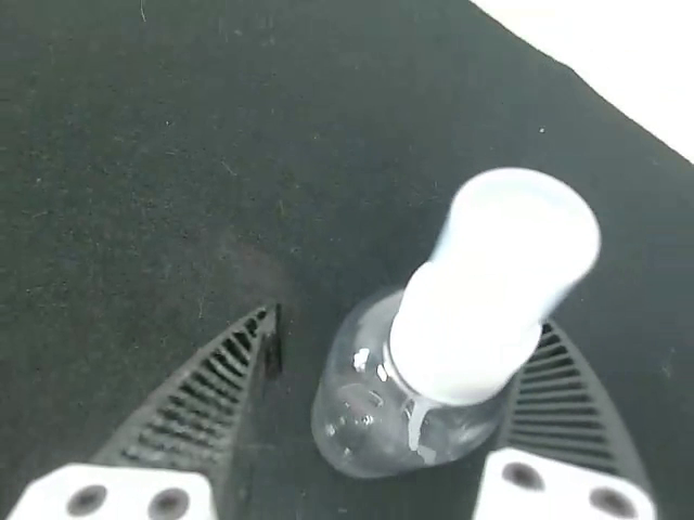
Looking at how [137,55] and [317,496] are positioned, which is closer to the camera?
[317,496]

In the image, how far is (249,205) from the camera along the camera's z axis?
0.704 ft

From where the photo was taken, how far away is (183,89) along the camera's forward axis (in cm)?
23.8

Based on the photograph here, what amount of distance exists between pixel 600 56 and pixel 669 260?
121mm

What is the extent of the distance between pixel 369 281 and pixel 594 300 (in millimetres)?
101

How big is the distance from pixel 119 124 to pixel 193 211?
57mm

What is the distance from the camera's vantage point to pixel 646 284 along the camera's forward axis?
0.737 ft

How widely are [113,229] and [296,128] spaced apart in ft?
0.308

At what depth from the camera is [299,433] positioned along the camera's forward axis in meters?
0.177

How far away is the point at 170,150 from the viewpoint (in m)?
0.221

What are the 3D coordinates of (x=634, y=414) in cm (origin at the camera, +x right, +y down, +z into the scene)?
(11.7, 6.4, 19.7)

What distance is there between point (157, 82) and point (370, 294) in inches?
5.70

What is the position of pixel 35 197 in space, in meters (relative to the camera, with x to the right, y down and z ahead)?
(-0.125, -0.023, 0.203)

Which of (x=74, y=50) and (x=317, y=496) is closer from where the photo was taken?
(x=317, y=496)

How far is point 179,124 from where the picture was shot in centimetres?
22.8

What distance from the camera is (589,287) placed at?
0.220 meters

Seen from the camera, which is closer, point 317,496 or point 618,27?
point 317,496

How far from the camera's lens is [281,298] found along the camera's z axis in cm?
19.8

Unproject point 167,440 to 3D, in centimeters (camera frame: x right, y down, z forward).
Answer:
(-3.1, 3.3, 8.7)

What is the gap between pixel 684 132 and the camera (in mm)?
266

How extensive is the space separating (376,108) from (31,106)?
0.159 m
